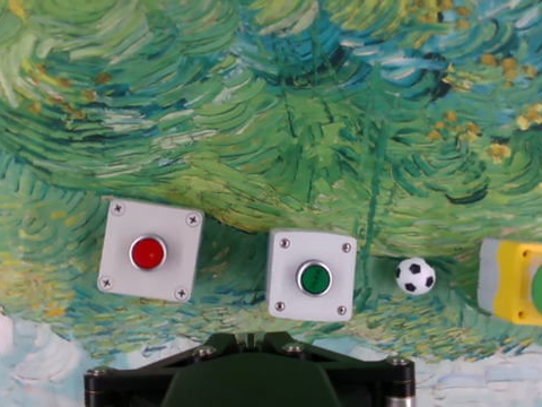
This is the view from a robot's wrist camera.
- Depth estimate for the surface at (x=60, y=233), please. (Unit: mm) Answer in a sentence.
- Relative to the camera, the surface at (x=60, y=233) sits at a depth of 475 mm.
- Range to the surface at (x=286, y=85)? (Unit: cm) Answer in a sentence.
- The camera sees the surface at (x=286, y=85) at a depth of 49.1 cm.
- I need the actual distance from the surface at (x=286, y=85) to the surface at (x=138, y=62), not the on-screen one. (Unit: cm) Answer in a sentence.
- Taking depth into account, the surface at (x=286, y=85) and the surface at (x=138, y=62) are 14.1 cm apart.
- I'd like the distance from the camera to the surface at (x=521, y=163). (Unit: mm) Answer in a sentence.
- The surface at (x=521, y=163) has a depth from the camera of 512 mm.
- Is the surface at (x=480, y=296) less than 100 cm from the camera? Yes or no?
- Yes.
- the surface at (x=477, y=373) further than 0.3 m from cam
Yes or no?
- Yes.
